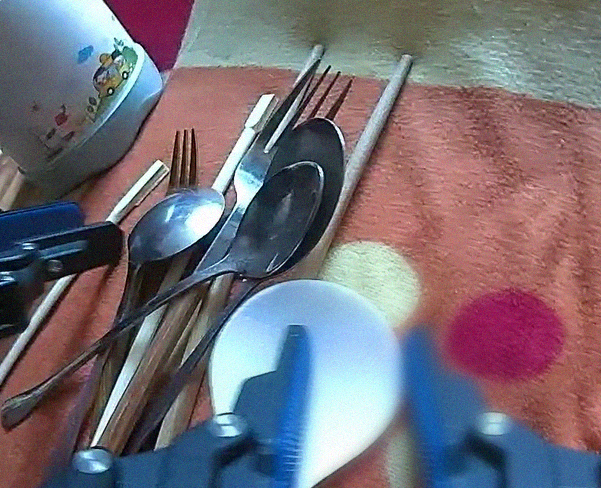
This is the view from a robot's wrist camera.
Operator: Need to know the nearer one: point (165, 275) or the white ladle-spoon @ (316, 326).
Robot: white ladle-spoon @ (316, 326)
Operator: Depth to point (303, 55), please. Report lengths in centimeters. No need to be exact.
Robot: 21
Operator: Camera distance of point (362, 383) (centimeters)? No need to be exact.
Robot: 12
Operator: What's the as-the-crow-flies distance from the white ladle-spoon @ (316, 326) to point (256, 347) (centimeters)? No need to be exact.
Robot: 2
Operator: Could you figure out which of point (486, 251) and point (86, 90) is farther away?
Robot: point (86, 90)
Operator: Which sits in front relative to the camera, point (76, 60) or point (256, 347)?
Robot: point (256, 347)
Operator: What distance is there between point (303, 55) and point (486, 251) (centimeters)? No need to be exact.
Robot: 14
